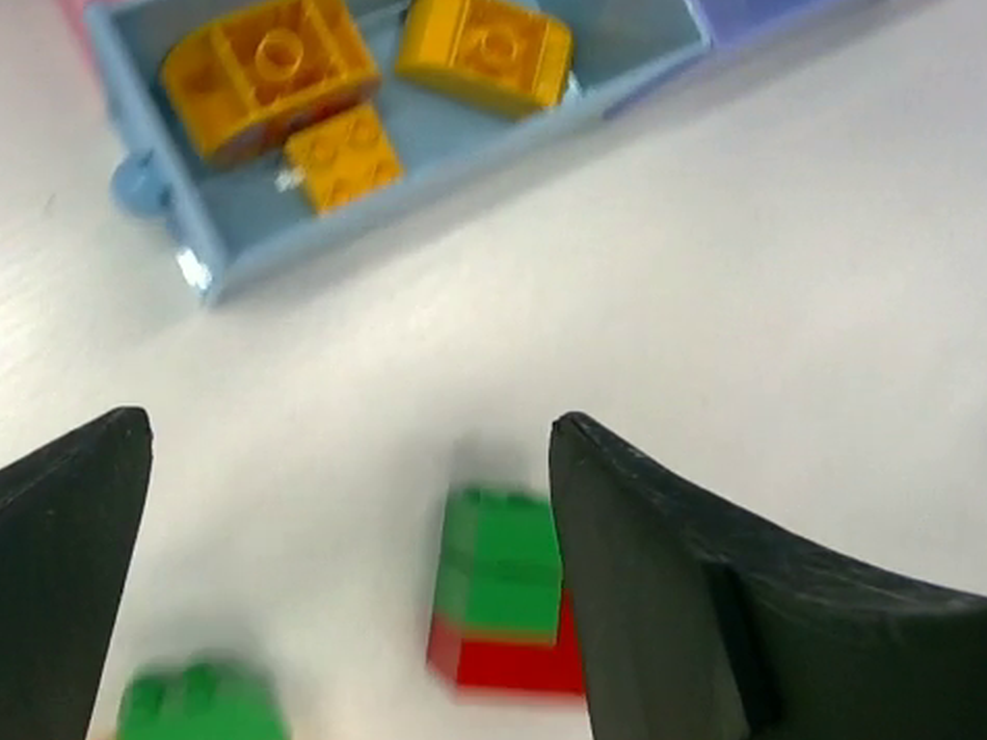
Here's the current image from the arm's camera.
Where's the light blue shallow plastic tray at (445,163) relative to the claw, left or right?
From what I can see, right.

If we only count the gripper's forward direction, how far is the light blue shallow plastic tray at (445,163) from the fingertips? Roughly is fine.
About 9 cm.

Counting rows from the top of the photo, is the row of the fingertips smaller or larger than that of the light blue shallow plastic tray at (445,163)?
The row number is larger for the fingertips.

